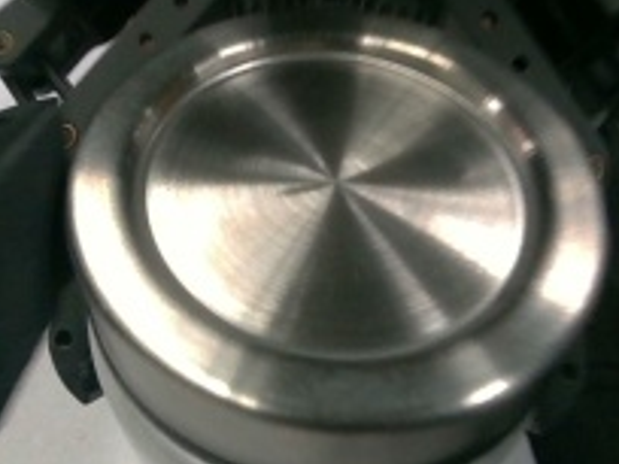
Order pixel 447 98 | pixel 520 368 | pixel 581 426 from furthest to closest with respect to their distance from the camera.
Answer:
pixel 581 426 > pixel 447 98 > pixel 520 368

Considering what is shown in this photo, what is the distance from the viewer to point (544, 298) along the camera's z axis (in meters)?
0.076

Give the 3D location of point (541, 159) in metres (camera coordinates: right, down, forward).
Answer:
(0.030, -0.010, 0.086)

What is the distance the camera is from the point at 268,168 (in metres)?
0.085

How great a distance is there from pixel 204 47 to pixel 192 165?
2.0 centimetres

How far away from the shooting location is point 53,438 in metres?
0.227

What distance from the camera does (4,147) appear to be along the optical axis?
0.081 metres

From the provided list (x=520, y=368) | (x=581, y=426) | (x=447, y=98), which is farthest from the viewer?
(x=581, y=426)

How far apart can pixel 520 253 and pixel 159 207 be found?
0.044m

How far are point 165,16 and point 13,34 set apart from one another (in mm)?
28

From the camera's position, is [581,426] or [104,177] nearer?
[104,177]

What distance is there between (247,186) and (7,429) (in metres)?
0.189

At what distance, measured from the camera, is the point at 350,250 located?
0.079 m

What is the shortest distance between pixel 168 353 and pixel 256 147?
31mm

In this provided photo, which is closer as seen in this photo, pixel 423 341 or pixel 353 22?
pixel 423 341

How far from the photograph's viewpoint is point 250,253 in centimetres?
7.8

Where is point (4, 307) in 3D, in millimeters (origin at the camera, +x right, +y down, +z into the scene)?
(-36, 9, 77)

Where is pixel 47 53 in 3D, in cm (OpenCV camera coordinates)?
(-5.0, -3.4, 12.2)

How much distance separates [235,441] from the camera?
0.228 ft

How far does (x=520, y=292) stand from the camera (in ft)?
0.251

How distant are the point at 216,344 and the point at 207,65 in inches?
1.65

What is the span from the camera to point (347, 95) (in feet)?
0.297
